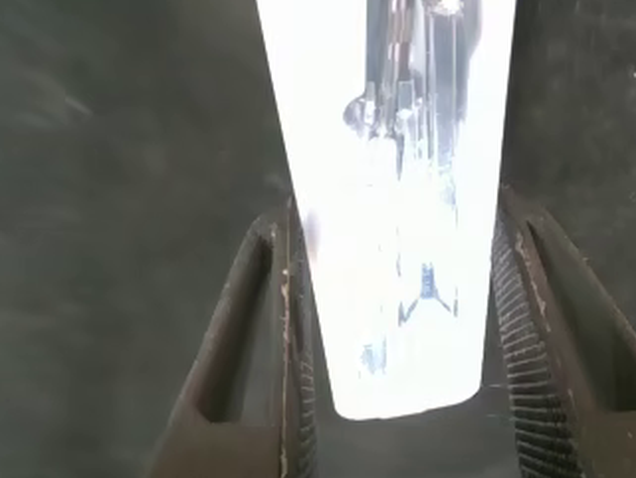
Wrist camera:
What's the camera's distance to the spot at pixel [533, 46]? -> Close to 17.7 centimetres.
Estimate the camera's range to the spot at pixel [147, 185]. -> About 19.8 centimetres.
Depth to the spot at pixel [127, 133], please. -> About 18.9 centimetres.
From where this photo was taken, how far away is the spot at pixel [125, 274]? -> Maybe 21.7 centimetres.
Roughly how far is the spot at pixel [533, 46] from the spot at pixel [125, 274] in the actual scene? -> My estimate is 14.6 centimetres.
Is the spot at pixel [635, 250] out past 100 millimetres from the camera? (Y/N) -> Y.
